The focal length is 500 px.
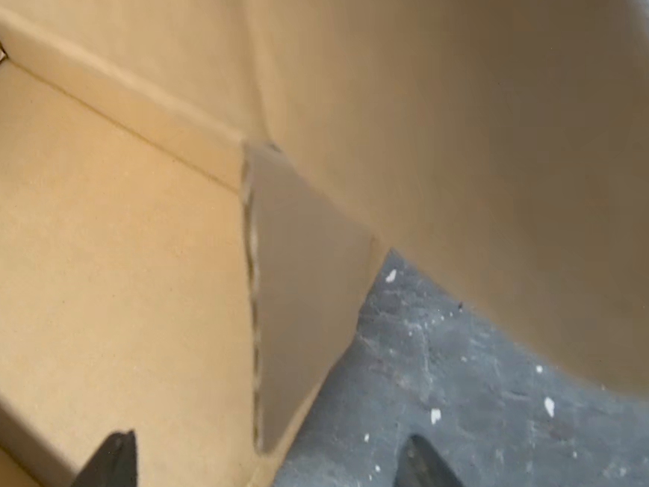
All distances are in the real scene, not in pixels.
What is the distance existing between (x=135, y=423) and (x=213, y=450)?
3.9 cm

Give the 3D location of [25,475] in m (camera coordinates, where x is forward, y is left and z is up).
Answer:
(0.231, 0.138, -0.099)

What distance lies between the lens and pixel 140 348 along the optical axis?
0.25 metres

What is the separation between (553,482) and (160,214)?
0.22 meters

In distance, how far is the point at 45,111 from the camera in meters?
0.29

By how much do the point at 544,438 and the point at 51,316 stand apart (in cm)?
24.1

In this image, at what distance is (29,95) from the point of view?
0.971ft

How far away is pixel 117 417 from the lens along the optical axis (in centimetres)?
24.2

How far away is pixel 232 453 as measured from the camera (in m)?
0.24

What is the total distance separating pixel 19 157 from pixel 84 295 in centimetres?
9.7

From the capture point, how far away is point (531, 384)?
25.3 centimetres

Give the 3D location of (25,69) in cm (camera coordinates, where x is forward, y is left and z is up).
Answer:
(30.2, 19.9, 10.8)

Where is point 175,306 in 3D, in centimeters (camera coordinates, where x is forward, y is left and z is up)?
(25.8, 7.8, -3.0)

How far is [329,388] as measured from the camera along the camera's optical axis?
24.8 cm

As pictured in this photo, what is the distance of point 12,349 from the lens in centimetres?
25.1

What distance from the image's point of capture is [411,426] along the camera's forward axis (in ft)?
0.80
